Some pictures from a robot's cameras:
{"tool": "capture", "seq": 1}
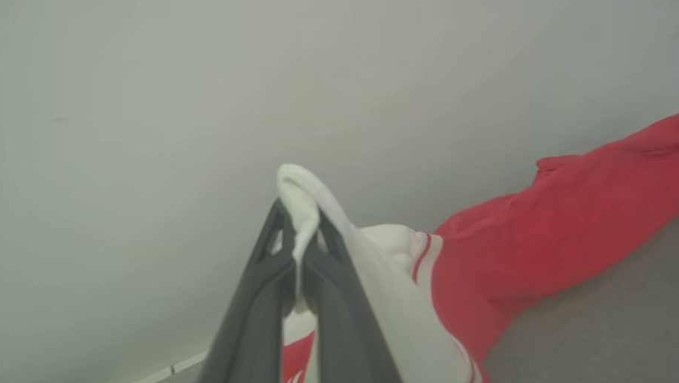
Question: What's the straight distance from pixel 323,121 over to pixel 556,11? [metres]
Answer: 0.296

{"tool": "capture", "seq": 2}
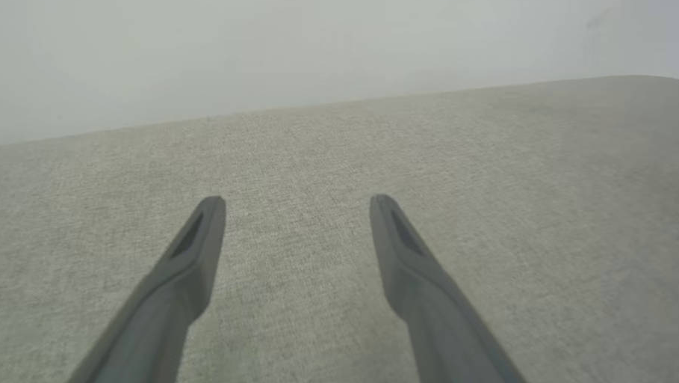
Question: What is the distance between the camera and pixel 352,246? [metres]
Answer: 0.174

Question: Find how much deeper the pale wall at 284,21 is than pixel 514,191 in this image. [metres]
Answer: 0.234

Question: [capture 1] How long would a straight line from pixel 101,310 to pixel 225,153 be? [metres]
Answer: 0.240

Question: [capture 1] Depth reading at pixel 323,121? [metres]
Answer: 0.380

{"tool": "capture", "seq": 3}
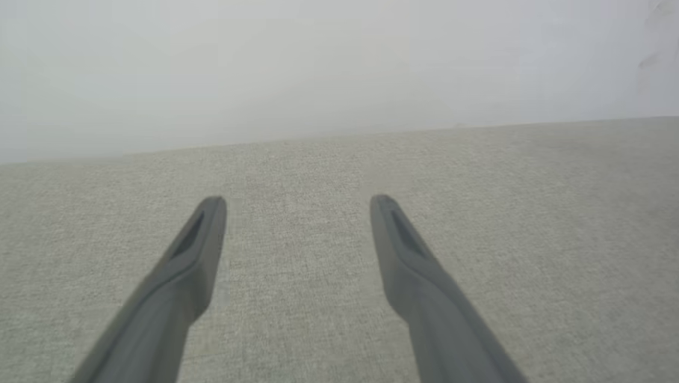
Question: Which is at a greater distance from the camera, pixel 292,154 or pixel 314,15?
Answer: pixel 314,15

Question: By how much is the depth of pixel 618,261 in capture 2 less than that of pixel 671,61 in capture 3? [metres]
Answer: 0.483

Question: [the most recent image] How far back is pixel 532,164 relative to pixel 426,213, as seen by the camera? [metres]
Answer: 0.072

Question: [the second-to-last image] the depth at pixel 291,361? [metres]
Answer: 0.128

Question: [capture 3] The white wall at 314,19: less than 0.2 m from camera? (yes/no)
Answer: No

